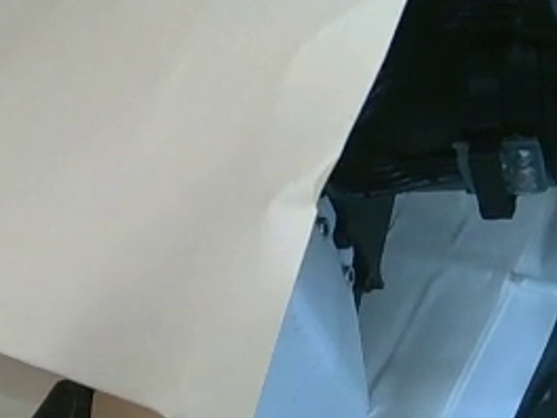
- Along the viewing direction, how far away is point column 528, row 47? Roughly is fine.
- 18 centimeters.
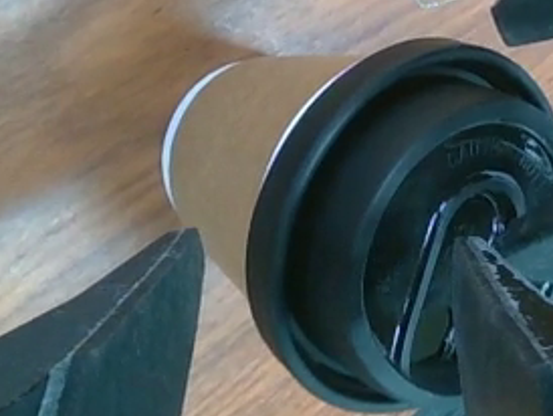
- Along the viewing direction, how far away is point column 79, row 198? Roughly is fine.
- 24 centimeters.
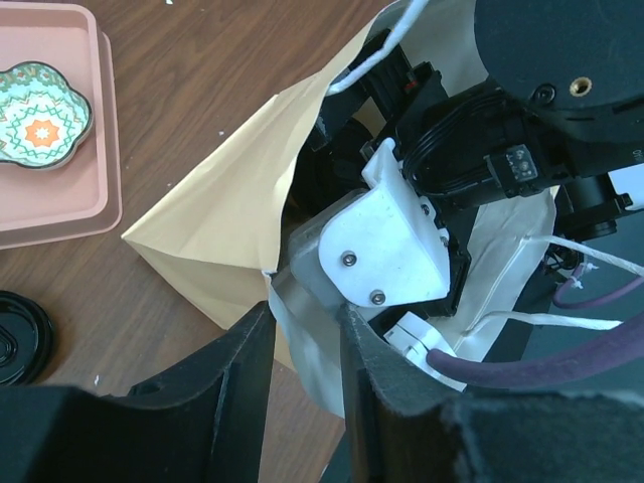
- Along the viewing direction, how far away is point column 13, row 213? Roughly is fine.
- 35 centimeters.
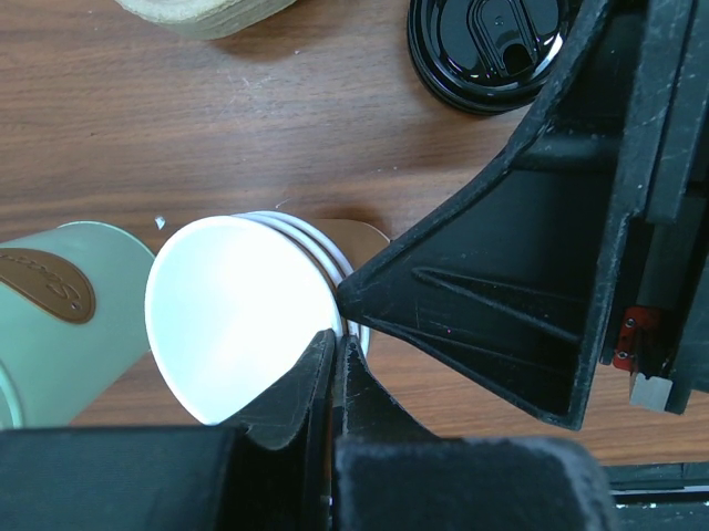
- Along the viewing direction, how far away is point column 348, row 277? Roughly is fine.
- 14 centimeters.
